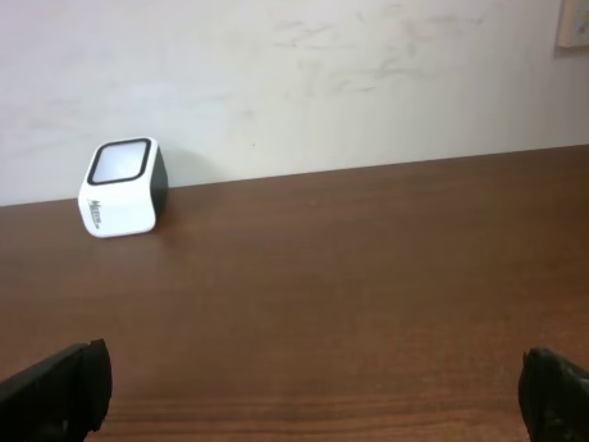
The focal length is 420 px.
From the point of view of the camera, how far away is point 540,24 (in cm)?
52.2

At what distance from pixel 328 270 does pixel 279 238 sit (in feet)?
0.283

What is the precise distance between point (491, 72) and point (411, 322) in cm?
39.5

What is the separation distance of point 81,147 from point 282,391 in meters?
0.505

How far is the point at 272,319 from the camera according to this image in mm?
363

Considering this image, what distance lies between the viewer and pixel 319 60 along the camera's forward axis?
1.809 feet

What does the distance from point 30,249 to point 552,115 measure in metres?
0.733

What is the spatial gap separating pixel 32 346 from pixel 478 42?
60.8 cm

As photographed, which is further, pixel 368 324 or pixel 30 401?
pixel 368 324

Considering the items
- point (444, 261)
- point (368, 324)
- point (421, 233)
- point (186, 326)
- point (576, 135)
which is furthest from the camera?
point (576, 135)

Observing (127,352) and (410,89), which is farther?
(410,89)

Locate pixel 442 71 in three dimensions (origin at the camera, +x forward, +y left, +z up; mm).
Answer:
(554, -201, 203)

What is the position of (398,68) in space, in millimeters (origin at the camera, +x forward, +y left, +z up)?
(554, -141, 205)

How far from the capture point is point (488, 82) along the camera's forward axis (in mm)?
560

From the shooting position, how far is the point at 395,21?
0.524m

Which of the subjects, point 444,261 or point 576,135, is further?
point 576,135

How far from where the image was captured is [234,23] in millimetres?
531

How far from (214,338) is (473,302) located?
0.221 meters

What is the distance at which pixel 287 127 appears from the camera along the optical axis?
23.60 inches

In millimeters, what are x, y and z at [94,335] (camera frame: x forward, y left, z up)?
(376, 179, -102)

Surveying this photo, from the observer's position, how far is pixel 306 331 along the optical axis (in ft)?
1.133

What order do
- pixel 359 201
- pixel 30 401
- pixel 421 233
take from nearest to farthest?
pixel 30 401 → pixel 421 233 → pixel 359 201

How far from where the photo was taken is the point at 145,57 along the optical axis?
0.555 meters
